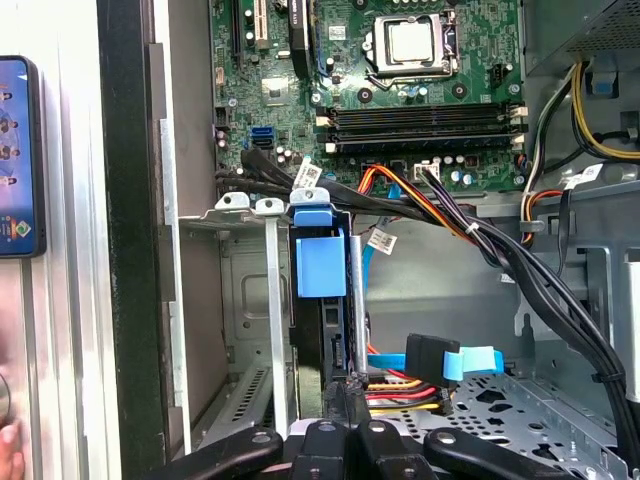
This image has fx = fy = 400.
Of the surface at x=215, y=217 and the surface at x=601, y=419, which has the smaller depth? the surface at x=215, y=217
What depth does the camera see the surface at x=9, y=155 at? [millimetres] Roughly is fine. 324 mm
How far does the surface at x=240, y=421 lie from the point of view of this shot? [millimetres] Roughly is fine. 223 mm
